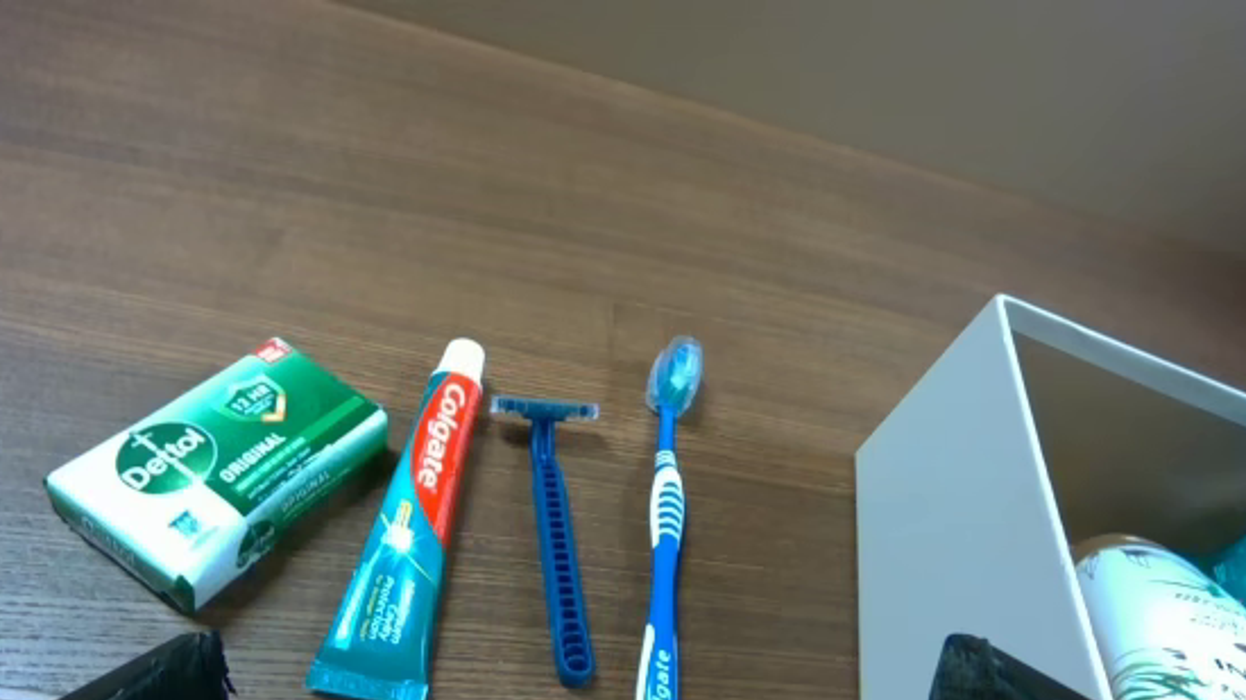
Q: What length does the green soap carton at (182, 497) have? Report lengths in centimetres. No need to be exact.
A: 9 centimetres.
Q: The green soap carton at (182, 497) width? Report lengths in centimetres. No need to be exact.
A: 5 centimetres.
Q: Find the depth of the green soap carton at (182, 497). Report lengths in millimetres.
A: 213 millimetres.
